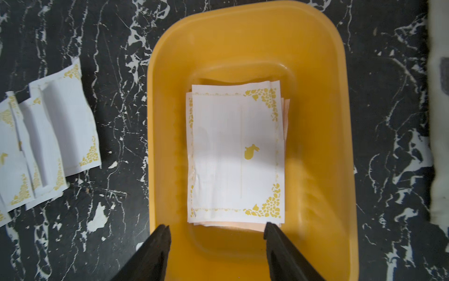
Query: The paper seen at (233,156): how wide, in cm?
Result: 10.5 cm
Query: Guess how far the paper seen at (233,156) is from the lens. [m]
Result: 0.171 m
